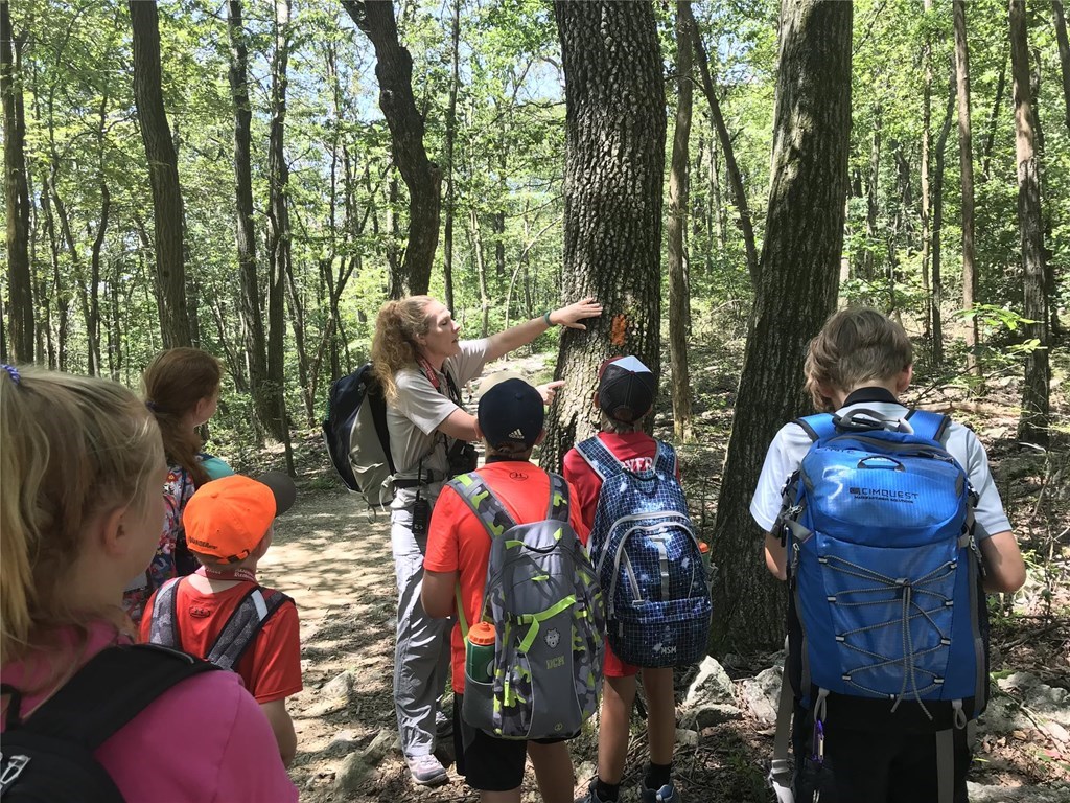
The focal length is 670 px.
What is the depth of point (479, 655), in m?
2.13
